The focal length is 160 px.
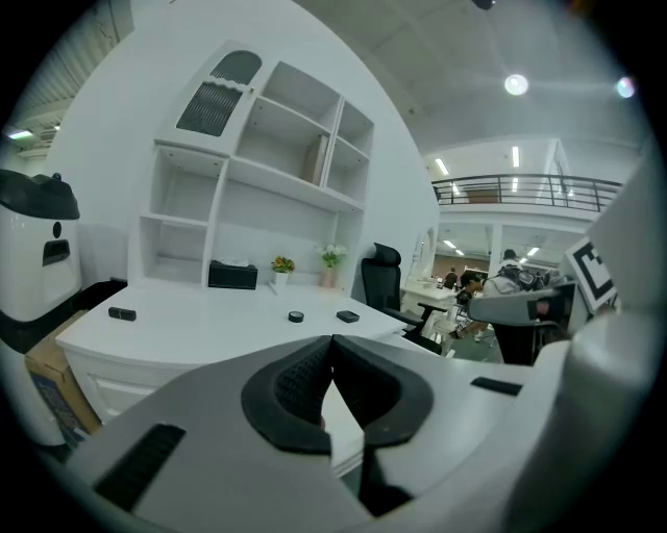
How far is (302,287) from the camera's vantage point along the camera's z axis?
0.89m

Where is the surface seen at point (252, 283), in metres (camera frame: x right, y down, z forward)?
(-0.351, 0.099, 0.673)

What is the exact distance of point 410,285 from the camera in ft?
5.78

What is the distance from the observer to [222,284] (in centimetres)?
59.4

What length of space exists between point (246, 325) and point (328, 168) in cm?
73.0

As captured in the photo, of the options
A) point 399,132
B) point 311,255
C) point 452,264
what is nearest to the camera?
point 311,255

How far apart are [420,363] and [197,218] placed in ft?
2.92

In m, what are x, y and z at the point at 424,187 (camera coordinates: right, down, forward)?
(1.271, -0.996, 1.807)

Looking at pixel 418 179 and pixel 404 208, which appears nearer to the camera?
pixel 404 208

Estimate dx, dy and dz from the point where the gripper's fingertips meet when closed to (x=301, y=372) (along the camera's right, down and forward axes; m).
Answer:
(-0.023, 0.005, -0.038)

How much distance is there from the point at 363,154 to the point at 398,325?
90.8 cm

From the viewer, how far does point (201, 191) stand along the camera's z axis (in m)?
0.58

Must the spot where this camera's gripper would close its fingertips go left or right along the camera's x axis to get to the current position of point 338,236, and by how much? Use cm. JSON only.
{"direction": "right", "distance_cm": 4.8}

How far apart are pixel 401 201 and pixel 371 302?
107.4cm

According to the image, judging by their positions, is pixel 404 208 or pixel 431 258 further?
pixel 431 258

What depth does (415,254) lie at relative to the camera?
180.2 centimetres

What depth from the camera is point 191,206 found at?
0.57 m

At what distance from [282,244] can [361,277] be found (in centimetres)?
70.4

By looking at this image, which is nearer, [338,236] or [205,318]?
[205,318]

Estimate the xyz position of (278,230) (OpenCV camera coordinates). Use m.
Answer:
(-0.286, -0.177, 0.853)

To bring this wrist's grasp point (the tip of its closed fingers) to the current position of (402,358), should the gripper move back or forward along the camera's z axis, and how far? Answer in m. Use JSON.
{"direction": "back", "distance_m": 0.038}

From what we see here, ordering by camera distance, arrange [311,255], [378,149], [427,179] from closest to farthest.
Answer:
1. [311,255]
2. [378,149]
3. [427,179]

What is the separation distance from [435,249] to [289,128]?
2451 mm

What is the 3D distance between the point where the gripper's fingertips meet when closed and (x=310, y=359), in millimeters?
36

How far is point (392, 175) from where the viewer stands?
4.360ft

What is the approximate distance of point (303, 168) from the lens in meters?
0.76

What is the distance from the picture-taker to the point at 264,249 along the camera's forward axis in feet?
2.69
